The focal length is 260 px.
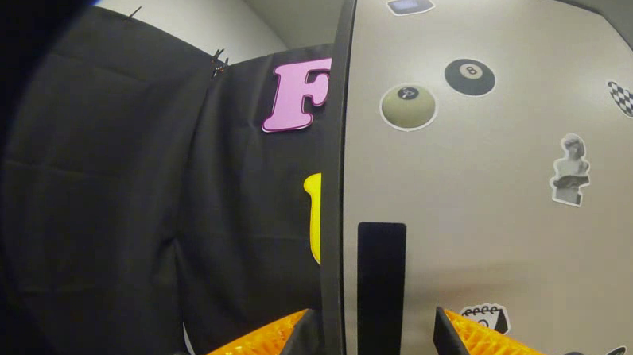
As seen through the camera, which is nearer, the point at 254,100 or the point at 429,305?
the point at 429,305

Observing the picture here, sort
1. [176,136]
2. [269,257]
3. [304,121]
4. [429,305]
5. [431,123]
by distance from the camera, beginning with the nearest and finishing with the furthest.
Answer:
[429,305]
[431,123]
[269,257]
[304,121]
[176,136]

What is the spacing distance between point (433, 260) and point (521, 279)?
2.85 inches

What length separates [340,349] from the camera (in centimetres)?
16.4

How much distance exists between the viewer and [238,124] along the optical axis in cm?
93.5

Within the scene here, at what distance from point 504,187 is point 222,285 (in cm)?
84.9

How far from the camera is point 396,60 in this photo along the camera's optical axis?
20.4cm

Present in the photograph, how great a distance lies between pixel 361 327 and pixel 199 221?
2.631 feet

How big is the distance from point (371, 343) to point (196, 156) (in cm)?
97.8

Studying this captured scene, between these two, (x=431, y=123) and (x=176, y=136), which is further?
(x=176, y=136)

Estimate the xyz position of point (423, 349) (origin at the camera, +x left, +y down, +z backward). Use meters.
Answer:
(-0.076, 0.152, -0.142)

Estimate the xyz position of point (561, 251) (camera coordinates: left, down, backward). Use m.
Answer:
(-0.176, 0.057, -0.113)

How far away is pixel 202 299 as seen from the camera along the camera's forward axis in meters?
0.748

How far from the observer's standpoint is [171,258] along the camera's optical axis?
804 millimetres

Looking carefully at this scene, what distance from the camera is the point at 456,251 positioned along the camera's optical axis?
151 millimetres

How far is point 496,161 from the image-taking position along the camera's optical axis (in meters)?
0.151

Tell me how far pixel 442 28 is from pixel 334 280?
284 mm

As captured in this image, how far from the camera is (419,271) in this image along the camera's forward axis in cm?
16.0

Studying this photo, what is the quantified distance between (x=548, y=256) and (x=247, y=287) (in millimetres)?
783

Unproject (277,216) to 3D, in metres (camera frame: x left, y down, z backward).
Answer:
(0.121, 0.128, -0.750)

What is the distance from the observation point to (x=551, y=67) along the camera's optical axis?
5.38 inches

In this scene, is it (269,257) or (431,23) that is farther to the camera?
(269,257)

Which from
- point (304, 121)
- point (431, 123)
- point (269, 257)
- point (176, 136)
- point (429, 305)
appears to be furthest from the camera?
point (176, 136)
